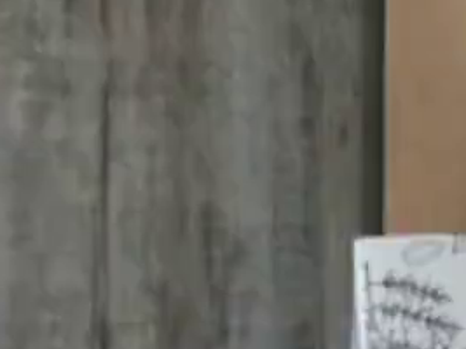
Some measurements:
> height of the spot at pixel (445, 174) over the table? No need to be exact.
0mm
